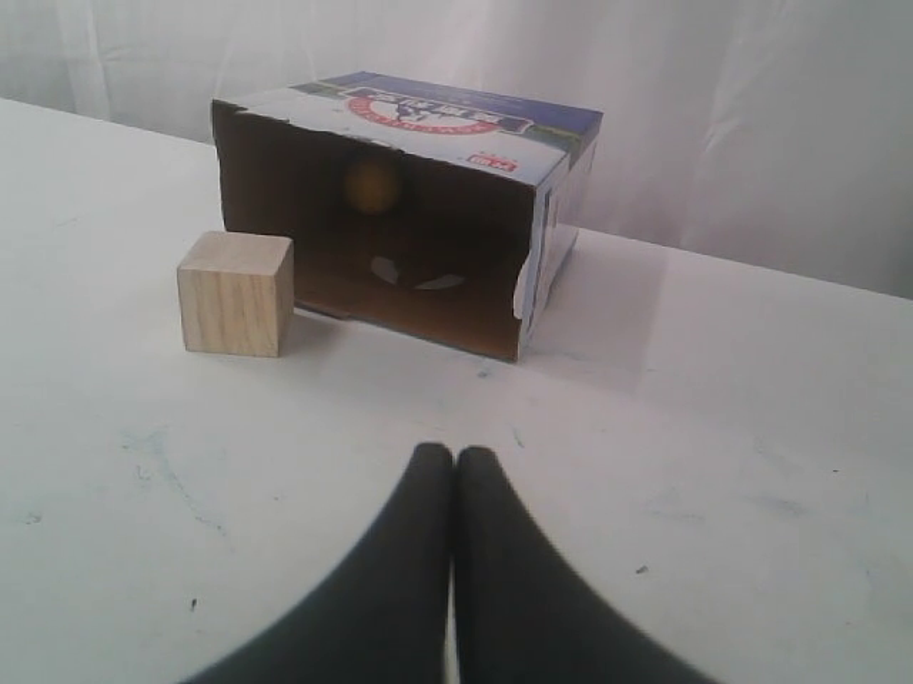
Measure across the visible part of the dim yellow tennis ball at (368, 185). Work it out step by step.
True size ≈ 5.3 cm
Edges: (344, 185), (401, 185)
Apparent size = 401 - 344 = 57 px
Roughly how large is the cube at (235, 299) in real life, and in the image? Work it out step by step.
True size ≈ 8.1 cm
Edges: (235, 234), (235, 354)
Apparent size = 354 - 234 = 120 px
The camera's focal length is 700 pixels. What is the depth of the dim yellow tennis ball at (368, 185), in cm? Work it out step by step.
Depth = focal length · true size / apparent size = 700 · 5.3 / 57 = 65.1 cm
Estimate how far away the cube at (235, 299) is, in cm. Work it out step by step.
Depth = focal length · true size / apparent size = 700 · 8.1 / 120 = 47.2 cm
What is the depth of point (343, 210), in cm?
64.9
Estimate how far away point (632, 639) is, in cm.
6.8
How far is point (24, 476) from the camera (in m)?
0.355
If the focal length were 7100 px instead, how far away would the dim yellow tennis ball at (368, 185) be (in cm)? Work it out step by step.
Depth = focal length · true size / apparent size = 7100 · 5.3 / 57 = 660.2 cm
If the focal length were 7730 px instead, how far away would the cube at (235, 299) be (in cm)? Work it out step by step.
Depth = focal length · true size / apparent size = 7730 · 8.1 / 120 = 521.8 cm
